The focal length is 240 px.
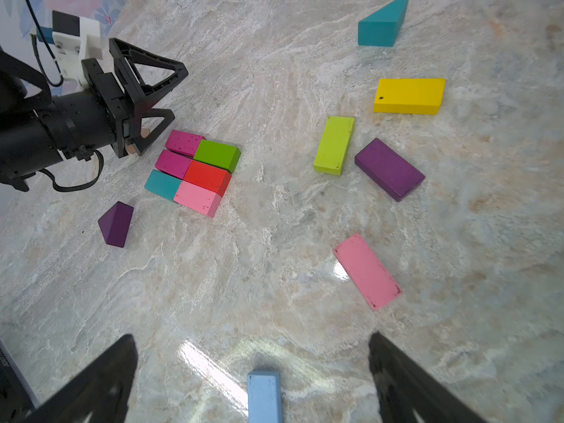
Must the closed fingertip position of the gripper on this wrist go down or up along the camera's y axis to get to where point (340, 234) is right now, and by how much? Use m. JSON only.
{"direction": "up", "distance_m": 0.028}

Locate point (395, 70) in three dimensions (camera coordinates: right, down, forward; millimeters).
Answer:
(130, -153, 293)

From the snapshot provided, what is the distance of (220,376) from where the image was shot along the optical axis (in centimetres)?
24.0

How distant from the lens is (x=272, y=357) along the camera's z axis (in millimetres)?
235

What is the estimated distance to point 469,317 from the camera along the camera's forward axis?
0.212 m

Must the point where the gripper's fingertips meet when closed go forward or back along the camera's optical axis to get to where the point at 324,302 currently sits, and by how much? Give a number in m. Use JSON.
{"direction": "forward", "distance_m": 0.144}

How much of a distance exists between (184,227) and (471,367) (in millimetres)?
309

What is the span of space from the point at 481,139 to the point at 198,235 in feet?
1.033

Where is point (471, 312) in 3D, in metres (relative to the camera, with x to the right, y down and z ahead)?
(0.153, 0.077, 0.212)

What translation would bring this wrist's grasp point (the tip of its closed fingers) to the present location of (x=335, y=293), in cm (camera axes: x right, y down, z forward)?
(6.0, 2.4, 14.4)

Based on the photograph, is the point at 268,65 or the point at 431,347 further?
the point at 268,65

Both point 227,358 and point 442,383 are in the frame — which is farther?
point 227,358

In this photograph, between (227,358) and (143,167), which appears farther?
(143,167)

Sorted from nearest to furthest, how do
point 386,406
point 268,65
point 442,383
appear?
point 386,406 < point 442,383 < point 268,65

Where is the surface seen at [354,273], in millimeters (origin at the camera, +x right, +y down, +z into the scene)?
(65, 53, 227)

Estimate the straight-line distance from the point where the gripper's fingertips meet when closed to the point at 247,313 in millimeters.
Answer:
169

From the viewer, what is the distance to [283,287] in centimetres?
25.2

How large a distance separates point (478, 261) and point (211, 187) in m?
0.274

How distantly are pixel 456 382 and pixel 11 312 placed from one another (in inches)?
23.26

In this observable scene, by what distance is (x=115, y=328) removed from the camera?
0.285 meters

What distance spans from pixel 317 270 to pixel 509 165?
19.3 centimetres

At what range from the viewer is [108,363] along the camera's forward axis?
0.072m

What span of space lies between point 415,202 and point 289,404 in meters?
0.214

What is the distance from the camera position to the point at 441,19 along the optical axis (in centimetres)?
29.7

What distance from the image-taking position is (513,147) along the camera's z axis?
0.241m

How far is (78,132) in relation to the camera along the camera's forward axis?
0.224 meters

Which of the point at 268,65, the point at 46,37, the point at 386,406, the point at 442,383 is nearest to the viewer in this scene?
the point at 386,406
